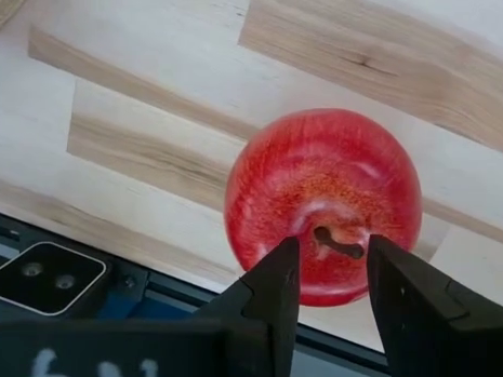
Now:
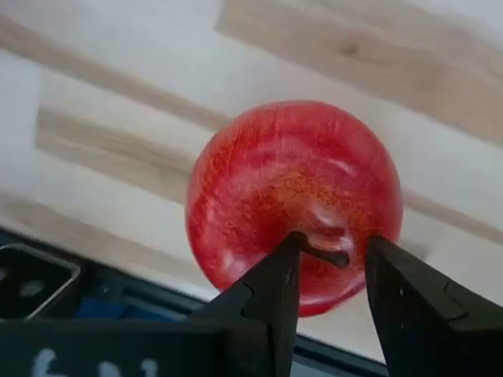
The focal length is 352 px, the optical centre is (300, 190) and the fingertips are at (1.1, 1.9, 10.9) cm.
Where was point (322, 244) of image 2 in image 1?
[344, 239]
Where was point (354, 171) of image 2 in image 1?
[375, 172]
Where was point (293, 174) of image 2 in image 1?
[319, 175]
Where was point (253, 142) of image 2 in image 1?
[285, 146]
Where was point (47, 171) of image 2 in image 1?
[77, 173]
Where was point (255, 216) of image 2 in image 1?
[285, 212]
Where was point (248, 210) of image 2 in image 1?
[278, 206]
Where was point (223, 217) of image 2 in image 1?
[257, 213]
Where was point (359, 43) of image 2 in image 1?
[372, 56]
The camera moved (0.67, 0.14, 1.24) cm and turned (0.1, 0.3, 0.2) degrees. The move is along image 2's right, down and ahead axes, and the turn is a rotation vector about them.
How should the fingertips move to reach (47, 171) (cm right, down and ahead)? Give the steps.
Same point in image 1: (77, 173)
Lens distortion: small
Corrected for the turn = (77, 173) rotated by (-0.1, -0.3, -0.2) degrees = (74, 174)
Parallax in x = 74 − 47 = 27 px
Pixels from centre = 74 − 300 = -226 px
Depth = (focal length × move right − pixels from centre × move ahead) / parallax = (352 × 0.67 − (-226) × 1.24) / 27 = (235.84 − (-280.24)) / 27 = 516.08 / 27 = 19.1 cm
Right of the camera ≈ -14.0 cm
Down from the camera ≈ -1.1 cm
Offset = (right, down, depth) − fingertips = (-14.0, -1.1, 19.1) − (1.1, 1.9, 10.9) = (-15.1, -3.0, 8.2) cm
Is that point where the fingertips would close? no
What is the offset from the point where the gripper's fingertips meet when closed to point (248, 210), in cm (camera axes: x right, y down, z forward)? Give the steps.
Same point in image 1: (278, 206)
Lens distortion: small
Corrected for the turn = (278, 206) rotated by (-0.1, -0.3, -0.2) degrees = (276, 207)
Parallax in x = 276 − 248 = 28 px
Pixels from centre = 276 − 300 = -24 px
Depth = (focal length × move right − pixels from centre × move ahead) / parallax = (352 × 0.67 − (-24) × 1.24) / 28 = (235.84 − (-29.76)) / 28 = 265.6 / 28 = 9.5 cm
Right of the camera = (x − centre x) × depth / focal length = (248 − 300) × 9.5 / 352 = -1.4 cm
Down from the camera = (y − centre y) × depth / focal length = (210 − 190) × 9.5 / 352 = 0.5 cm
Offset = (right, down, depth) − fingertips = (-1.4, 0.5, 9.5) − (1.1, 1.9, 10.9) = (-2.5, -1.4, -1.4) cm
Is that point where the fingertips would close? maybe
